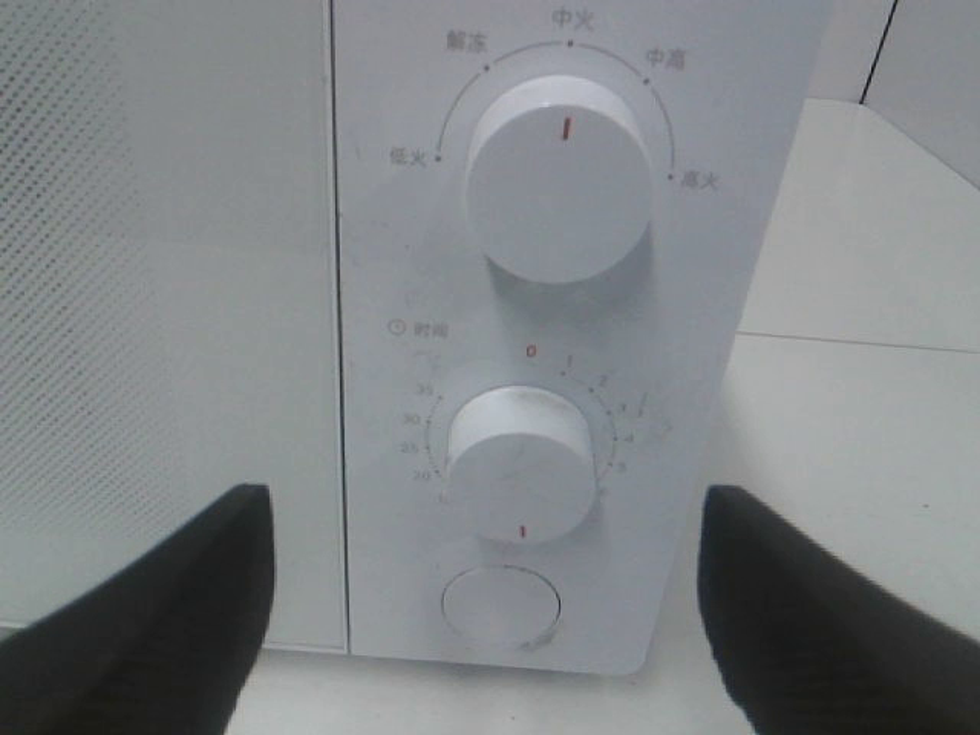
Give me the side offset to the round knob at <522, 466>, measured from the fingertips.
Right 0.3 inches

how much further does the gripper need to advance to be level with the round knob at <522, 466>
2.2 inches

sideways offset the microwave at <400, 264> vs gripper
Left 0.8 inches

